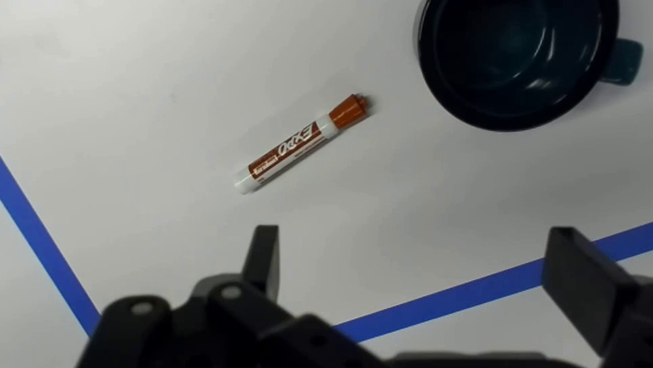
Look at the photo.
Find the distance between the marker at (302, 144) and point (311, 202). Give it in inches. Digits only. 2.0
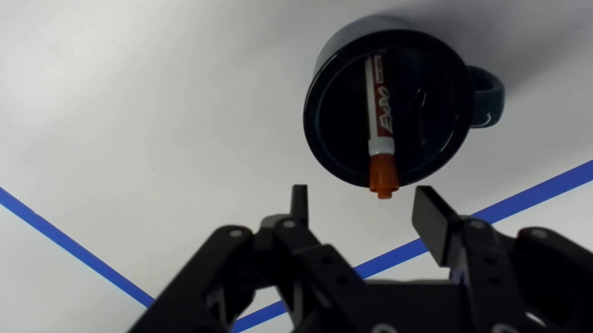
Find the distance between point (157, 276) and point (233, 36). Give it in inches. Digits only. 12.7
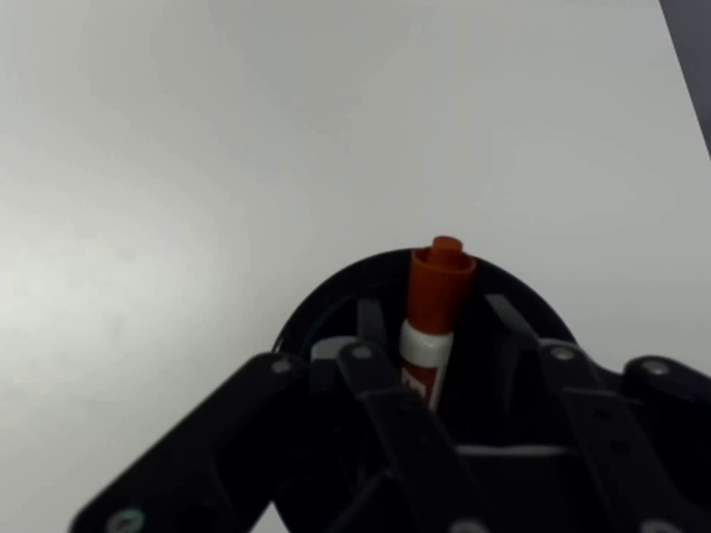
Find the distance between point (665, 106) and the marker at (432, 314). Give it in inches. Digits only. 10.5
